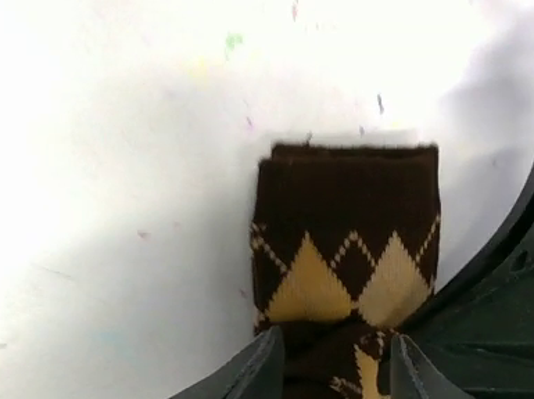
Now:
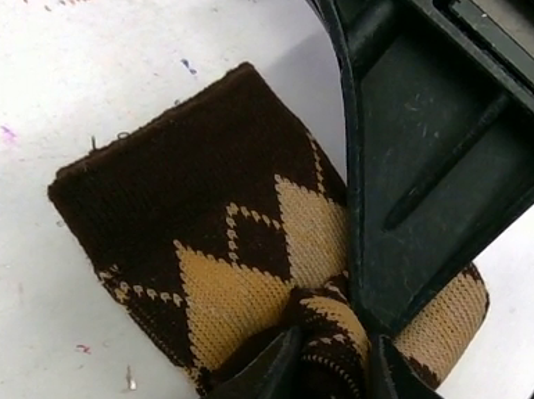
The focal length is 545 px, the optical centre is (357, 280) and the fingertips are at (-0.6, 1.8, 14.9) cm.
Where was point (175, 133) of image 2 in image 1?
[353, 170]
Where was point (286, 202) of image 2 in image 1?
[388, 253]
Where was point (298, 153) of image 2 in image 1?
[420, 227]
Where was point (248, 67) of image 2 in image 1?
[436, 151]
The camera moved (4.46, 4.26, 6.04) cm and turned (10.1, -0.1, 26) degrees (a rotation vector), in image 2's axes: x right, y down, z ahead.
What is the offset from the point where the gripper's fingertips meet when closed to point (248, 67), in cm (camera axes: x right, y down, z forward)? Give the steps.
Match in image 1: (436, 151)
Lens distortion: small
Without the rotation = (436, 151) rotated by (-10.1, 0.1, -26) degrees = (393, 225)
Shift in y = 225 - 67 = 158 px
Pixels from centre = 225 - 280 = -55 px
Depth = (focal length · move down - pixels from centre · move ahead) / shift = (545 · 4.26 - (-55) · 6.04) / 158 = (2321.7 - (-332.2)) / 158 = 2653.9 / 158 = 16.8 cm
Right of the camera = (x - centre x) · depth / focal length = (248 - 357) · 16.8 / 545 = -3.4 cm
Down from the camera = (y - centre y) · depth / focal length = (67 - 280) · 16.8 / 545 = -6.6 cm
Offset = (right, down, depth) - fingertips = (-3.4, -6.6, 16.8) - (-0.6, 1.8, 14.9) = (-2.8, -8.4, 1.9) cm
Between the fingers? no
